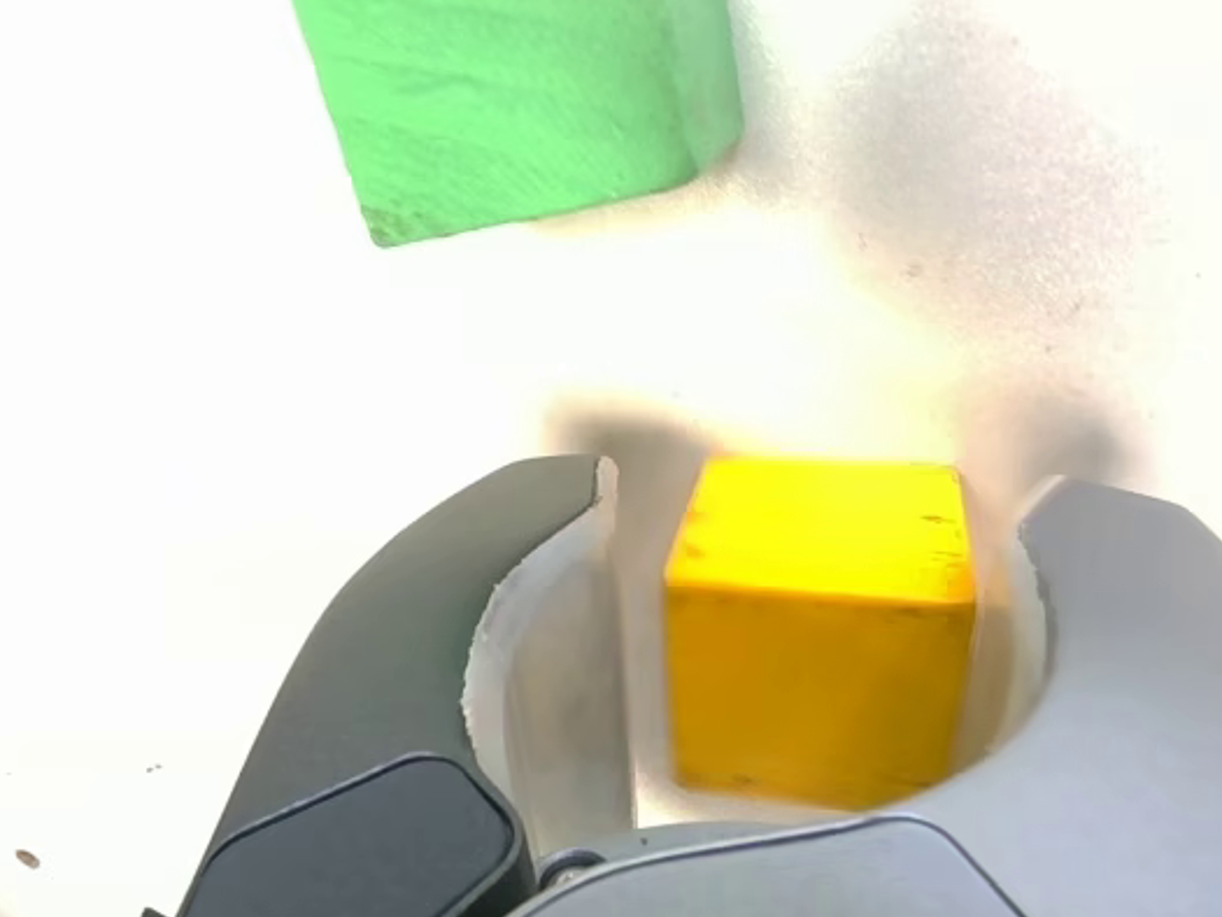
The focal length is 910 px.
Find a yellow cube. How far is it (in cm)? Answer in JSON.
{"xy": [815, 655], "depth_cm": 11.6}
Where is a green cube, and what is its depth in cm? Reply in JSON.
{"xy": [520, 98], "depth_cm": 9.6}
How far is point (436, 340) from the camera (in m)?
0.16
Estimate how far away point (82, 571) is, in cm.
21.3
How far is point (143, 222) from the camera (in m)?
0.16
